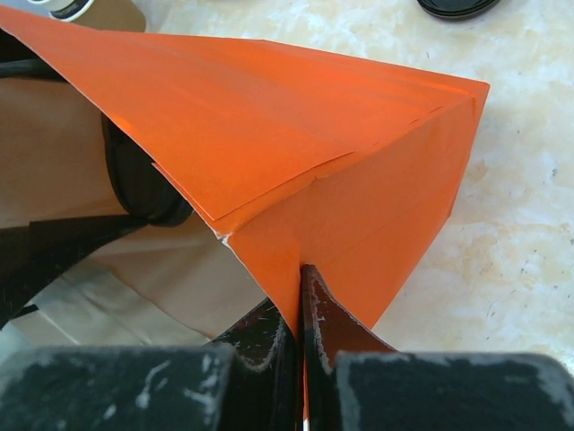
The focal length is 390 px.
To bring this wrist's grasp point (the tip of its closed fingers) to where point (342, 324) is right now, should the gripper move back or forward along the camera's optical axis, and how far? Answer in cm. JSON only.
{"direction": "back", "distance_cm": 6.1}

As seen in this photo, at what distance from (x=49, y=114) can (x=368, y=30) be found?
0.312 m

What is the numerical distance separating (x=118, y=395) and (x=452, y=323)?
0.316 meters

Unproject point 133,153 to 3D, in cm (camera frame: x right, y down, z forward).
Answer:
(-9.3, -3.7, 24.3)

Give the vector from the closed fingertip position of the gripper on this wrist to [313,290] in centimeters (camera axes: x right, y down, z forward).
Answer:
(0.2, 0.0, -3.7)

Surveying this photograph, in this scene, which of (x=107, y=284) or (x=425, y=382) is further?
(x=107, y=284)

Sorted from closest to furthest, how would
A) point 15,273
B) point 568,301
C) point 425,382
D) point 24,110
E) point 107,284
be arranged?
point 425,382 → point 15,273 → point 24,110 → point 107,284 → point 568,301

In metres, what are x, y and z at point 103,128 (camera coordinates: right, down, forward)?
(-0.110, -0.052, 0.240)

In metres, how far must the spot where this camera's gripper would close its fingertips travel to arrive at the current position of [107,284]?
0.150

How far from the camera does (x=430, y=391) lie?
0.102 ft

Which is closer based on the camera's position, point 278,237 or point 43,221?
point 278,237

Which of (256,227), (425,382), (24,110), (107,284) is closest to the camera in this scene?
(425,382)

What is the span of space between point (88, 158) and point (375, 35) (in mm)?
301

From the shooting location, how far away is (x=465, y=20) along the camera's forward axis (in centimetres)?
35.4

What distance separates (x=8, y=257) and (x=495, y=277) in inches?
12.31

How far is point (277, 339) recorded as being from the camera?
80 mm

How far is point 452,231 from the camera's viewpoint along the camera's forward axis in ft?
1.043

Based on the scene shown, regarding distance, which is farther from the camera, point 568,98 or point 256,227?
point 568,98

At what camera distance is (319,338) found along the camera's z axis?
3.13 inches

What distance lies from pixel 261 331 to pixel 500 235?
0.281 m

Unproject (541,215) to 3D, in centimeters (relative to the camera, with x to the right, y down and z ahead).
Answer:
(20.1, 0.0, 29.2)

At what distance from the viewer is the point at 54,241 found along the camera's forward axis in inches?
7.37

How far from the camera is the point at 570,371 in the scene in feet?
0.859

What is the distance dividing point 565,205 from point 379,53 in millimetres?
222

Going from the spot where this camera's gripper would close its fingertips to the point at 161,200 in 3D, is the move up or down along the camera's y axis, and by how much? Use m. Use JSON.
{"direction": "up", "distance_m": 0.030}

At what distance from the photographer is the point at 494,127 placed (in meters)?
0.322

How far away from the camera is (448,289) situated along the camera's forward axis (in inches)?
12.17
